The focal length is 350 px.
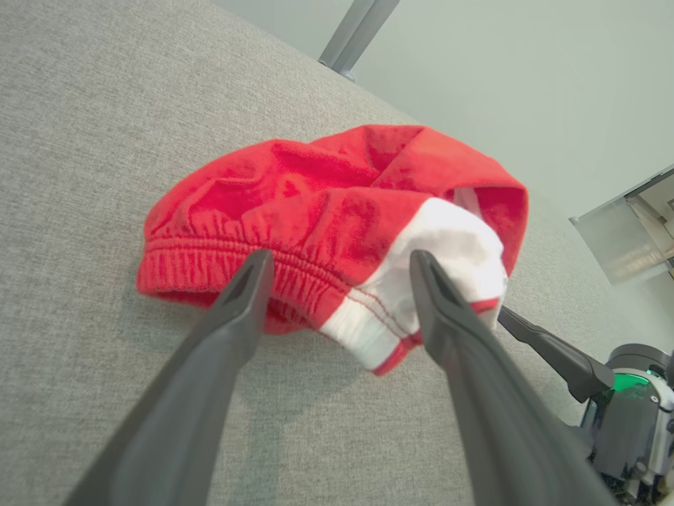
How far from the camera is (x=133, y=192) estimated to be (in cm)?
14.8

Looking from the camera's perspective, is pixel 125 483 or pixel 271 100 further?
pixel 271 100

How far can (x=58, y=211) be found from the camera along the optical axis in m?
0.127

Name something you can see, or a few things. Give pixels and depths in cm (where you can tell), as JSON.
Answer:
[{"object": "elastic waistband", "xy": [219, 270], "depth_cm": 11.5}, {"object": "white panel", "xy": [456, 243]}]

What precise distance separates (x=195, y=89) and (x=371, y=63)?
56.4 cm

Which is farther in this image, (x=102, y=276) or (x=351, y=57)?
(x=351, y=57)

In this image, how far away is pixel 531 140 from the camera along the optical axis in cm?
81.3

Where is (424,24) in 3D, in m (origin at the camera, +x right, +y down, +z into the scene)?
(0.159, -0.416, 0.609)

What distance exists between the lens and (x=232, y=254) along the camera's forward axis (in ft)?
0.378

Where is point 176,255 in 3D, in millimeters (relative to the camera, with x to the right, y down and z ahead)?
(-54, 1, 115)

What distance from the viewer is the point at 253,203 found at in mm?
131

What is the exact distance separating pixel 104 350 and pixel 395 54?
2.322 feet

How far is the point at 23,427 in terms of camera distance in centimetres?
9.8

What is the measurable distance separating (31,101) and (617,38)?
0.884m

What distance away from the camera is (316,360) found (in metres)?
0.163

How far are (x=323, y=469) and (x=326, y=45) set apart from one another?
26.50 inches

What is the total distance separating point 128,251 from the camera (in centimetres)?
13.6
